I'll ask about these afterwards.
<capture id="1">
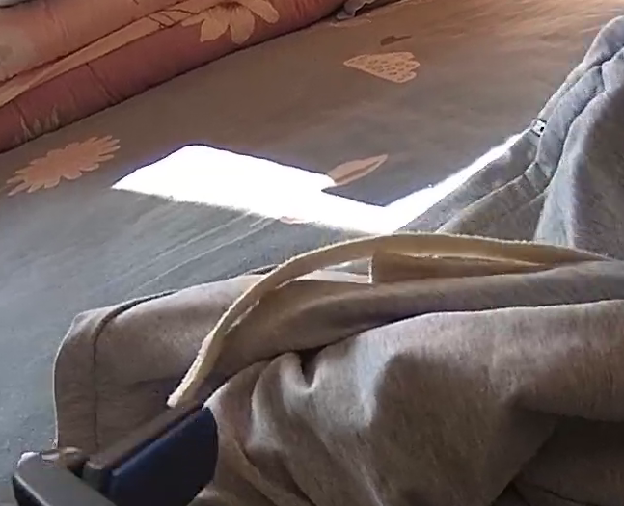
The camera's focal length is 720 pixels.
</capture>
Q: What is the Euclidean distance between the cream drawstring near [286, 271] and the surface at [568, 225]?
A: My estimate is 11.5 cm.
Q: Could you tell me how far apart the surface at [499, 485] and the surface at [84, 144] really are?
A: Looks like 76.2 cm.
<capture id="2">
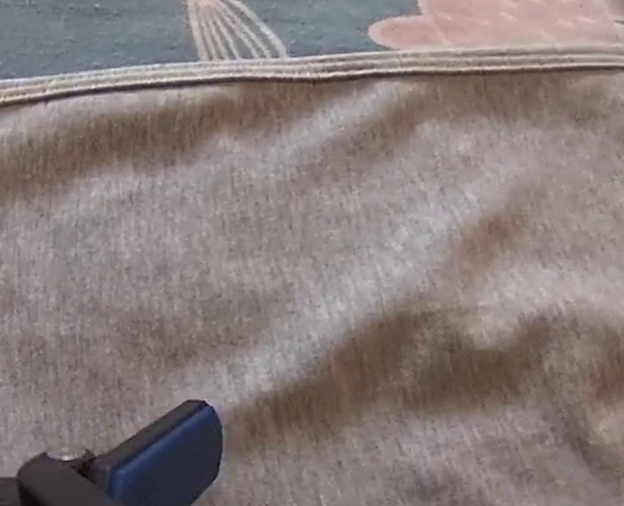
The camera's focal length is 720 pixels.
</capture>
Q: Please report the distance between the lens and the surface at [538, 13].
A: 30.5 cm, roughly.
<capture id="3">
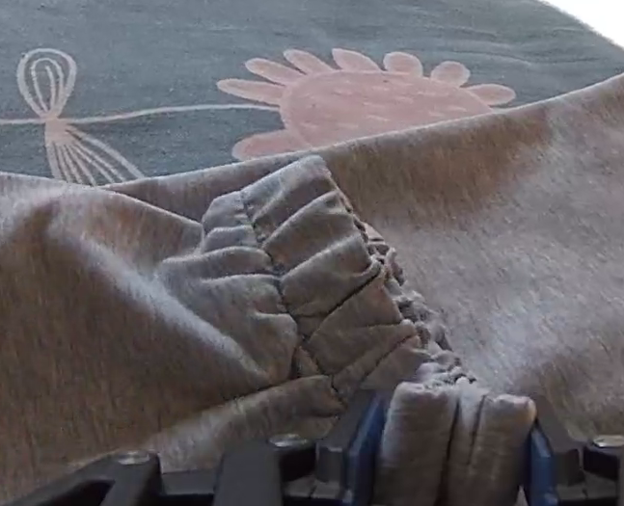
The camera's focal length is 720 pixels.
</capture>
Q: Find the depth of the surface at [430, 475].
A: Close to 12.8 cm.
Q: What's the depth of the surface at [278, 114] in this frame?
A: Maybe 29.8 cm.
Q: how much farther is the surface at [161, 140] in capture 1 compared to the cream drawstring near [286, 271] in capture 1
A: It's 52.0 cm deeper.
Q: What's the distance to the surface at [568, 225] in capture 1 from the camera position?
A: It's roughly 27.8 cm from the lens.
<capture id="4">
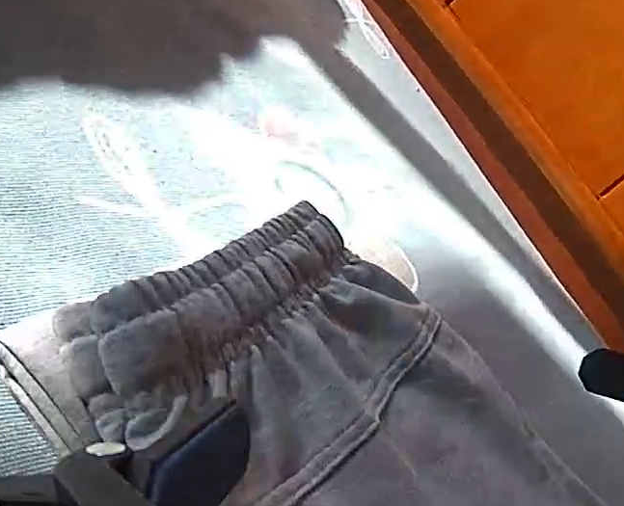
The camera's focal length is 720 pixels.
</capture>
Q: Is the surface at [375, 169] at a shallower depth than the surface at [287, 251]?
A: no
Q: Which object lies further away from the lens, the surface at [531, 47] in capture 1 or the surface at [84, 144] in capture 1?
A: The surface at [84, 144] in capture 1 is deeper.
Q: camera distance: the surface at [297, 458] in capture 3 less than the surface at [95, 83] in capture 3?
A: yes
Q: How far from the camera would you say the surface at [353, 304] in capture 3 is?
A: It's 17.0 cm away.
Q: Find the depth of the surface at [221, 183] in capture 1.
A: 64.3 cm from the camera.
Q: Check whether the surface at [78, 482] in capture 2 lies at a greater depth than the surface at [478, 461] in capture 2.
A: no
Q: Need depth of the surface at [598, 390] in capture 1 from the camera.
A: Around 20.7 cm.
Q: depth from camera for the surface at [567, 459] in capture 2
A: Roughly 19.9 cm.
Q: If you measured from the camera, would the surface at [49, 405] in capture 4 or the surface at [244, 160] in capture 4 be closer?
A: The surface at [49, 405] in capture 4, by the look of it.
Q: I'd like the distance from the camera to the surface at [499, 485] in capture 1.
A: Close to 22.3 cm.
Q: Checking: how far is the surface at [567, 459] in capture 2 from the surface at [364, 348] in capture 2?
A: approx 7.0 cm
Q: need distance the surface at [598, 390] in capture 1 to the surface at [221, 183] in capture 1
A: ~48.0 cm
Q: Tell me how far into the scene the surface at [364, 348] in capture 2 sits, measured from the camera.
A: Around 20.4 cm.
